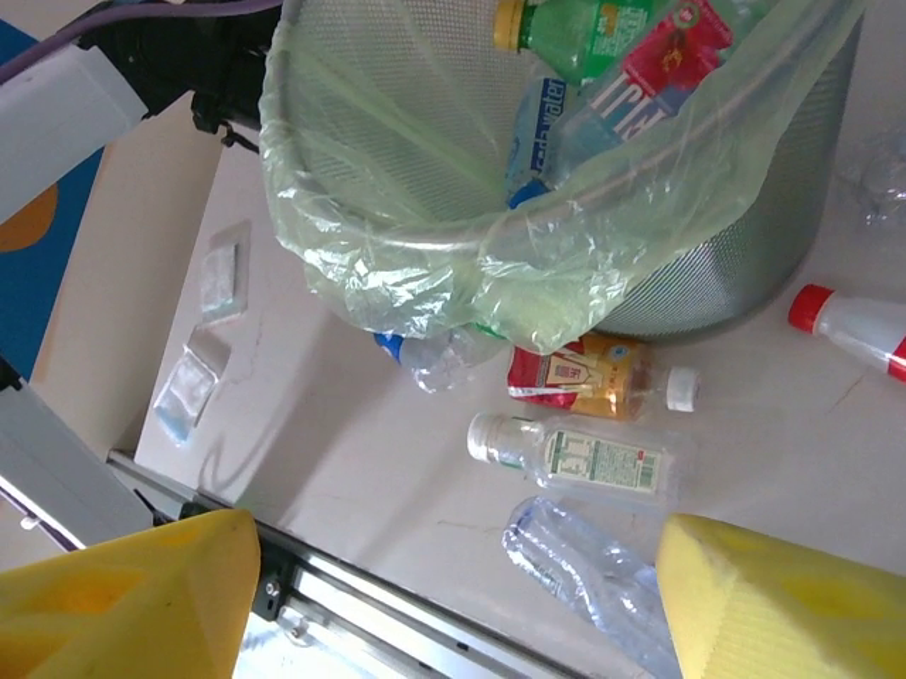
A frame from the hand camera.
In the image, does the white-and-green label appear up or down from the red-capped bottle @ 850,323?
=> down
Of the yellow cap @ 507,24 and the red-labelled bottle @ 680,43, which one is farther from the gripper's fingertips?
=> the yellow cap
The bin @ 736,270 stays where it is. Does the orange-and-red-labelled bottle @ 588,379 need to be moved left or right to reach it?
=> right
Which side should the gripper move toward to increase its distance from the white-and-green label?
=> left
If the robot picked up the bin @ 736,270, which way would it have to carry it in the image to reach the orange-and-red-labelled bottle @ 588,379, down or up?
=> down
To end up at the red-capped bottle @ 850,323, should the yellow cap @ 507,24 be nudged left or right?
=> right
